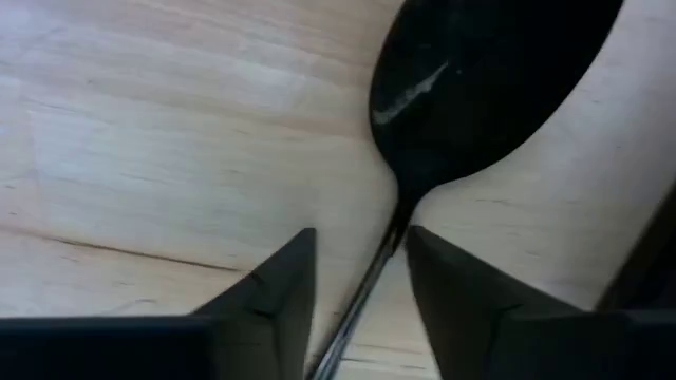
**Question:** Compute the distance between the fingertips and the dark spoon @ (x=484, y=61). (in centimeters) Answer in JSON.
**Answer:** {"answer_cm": 6.1}

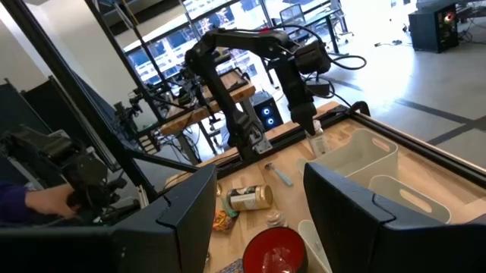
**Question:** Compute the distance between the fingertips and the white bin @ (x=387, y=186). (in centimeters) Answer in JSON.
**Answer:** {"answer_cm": 42.4}

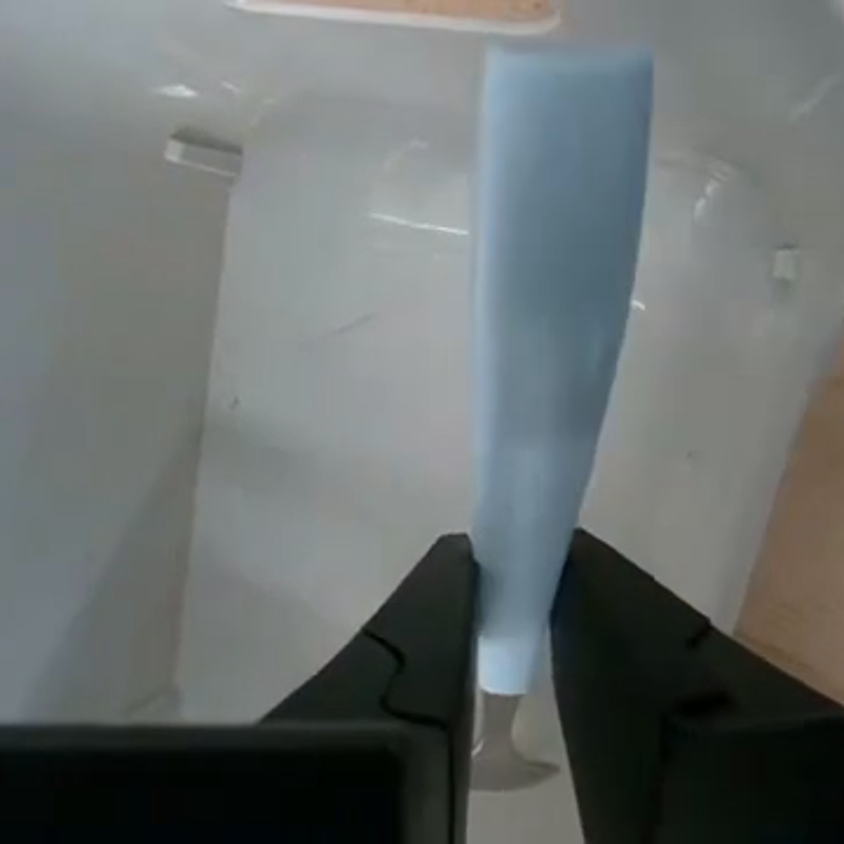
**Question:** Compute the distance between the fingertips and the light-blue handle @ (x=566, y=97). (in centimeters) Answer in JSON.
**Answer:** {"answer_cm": 6.5}

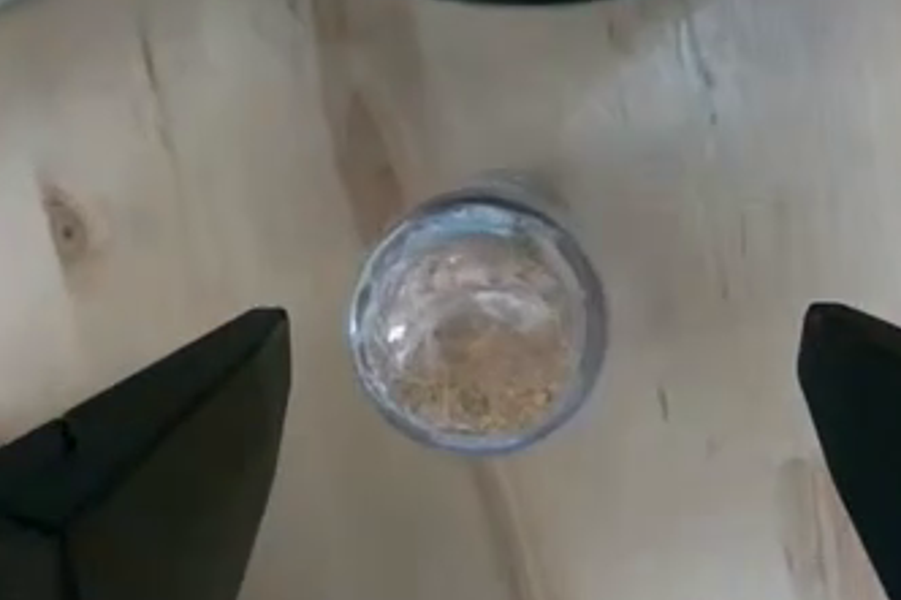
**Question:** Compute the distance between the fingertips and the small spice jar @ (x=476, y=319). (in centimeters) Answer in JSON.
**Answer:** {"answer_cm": 1.4}

